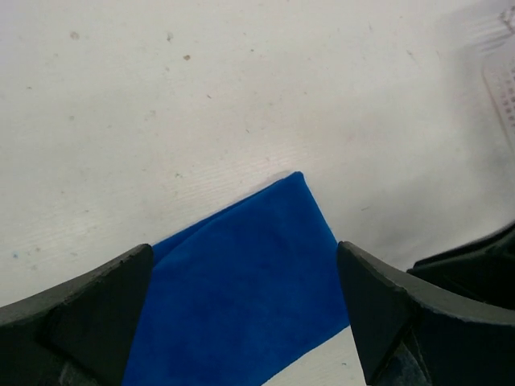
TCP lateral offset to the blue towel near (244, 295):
left by 0.01 meters
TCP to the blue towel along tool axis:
0.05 meters
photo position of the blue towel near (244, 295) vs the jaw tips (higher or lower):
lower
